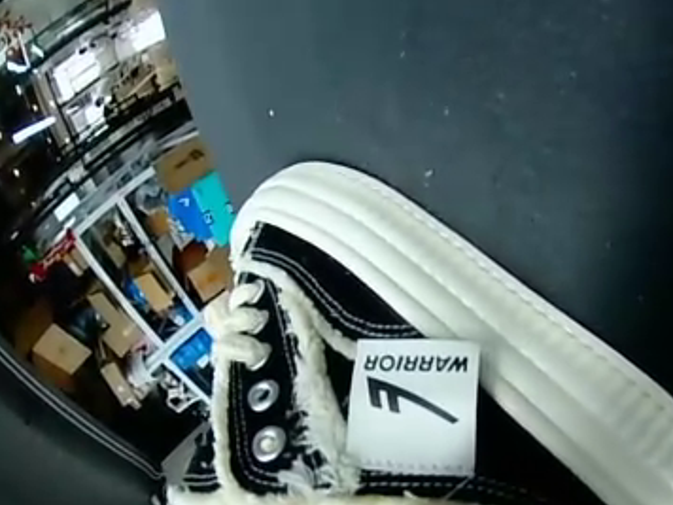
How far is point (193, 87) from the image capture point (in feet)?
1.12

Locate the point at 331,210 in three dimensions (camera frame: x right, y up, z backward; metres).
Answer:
(-0.002, 0.016, -0.150)

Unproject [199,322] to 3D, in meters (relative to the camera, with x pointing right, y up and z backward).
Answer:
(-1.128, -0.492, -3.061)

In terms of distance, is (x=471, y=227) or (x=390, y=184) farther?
(x=390, y=184)

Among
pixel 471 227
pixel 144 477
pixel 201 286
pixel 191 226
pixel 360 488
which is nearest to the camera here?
pixel 360 488

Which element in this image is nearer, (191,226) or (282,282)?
(282,282)

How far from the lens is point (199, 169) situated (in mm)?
1494

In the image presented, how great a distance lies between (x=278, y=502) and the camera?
0.301ft

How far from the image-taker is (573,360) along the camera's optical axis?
0.09 metres

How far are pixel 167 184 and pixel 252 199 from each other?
1.44 meters

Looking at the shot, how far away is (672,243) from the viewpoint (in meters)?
0.06

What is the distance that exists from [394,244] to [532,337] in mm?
55

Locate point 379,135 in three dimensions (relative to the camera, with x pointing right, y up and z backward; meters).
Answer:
(0.012, 0.040, -0.133)

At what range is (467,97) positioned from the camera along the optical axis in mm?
89

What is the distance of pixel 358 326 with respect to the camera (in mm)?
123

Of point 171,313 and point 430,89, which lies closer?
point 430,89

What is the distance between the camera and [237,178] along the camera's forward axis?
1.218ft

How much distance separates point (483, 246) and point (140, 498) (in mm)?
4433

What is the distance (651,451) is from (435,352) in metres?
0.06

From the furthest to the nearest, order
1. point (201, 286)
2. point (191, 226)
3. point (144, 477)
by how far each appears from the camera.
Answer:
point (144, 477) > point (201, 286) > point (191, 226)

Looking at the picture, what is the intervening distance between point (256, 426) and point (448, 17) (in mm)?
123

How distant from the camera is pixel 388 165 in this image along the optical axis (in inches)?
5.43

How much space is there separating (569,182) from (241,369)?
0.12m
